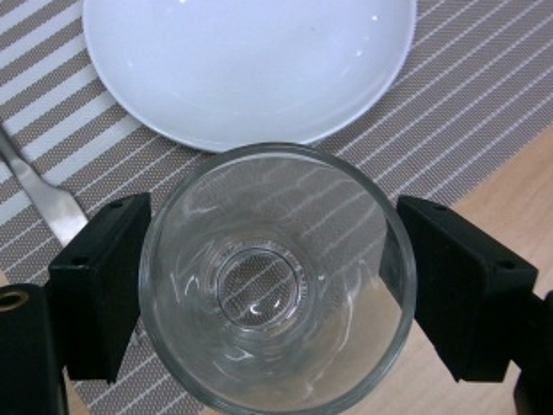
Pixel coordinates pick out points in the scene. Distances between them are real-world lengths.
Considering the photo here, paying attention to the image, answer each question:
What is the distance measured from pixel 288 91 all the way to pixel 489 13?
5.55 inches

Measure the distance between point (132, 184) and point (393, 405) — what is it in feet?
0.609

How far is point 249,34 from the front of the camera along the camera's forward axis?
237 millimetres

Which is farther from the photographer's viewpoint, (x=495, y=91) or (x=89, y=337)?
(x=495, y=91)

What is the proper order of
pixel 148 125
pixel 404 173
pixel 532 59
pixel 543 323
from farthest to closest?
pixel 532 59, pixel 404 173, pixel 148 125, pixel 543 323

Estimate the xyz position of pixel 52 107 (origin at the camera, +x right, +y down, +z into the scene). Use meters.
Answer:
(-0.139, -0.062, 0.226)

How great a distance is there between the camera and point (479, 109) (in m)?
0.243

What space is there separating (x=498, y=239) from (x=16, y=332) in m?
0.237

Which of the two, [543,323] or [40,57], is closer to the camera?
[543,323]

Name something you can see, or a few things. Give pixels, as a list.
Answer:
- glass [278,282]

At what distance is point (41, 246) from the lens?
8.20 inches

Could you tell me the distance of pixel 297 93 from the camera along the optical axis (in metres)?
0.230

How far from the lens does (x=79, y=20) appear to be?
239 mm

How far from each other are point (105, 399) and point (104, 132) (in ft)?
0.495

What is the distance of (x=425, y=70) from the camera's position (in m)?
0.246

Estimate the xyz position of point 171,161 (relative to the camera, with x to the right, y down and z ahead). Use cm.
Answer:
(-6.2, -2.7, 22.4)

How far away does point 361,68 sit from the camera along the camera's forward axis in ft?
0.757

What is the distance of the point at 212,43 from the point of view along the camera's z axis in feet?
0.769
